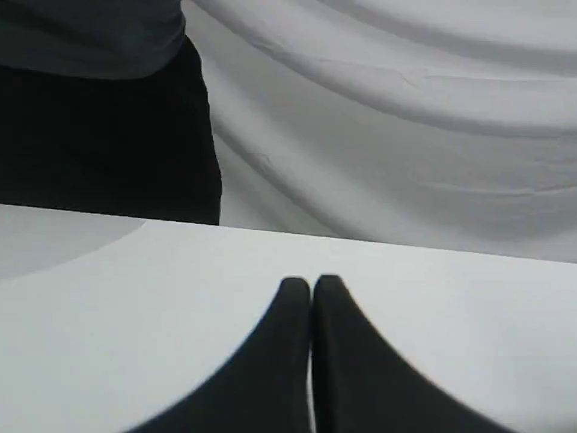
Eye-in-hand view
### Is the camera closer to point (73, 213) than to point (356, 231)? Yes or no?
yes

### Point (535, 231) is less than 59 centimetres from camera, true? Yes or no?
no

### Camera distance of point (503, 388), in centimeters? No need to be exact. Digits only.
46

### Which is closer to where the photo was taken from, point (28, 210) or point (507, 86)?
point (28, 210)

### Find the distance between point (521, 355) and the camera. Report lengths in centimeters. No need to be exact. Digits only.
50

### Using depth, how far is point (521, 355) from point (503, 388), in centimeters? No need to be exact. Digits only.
6

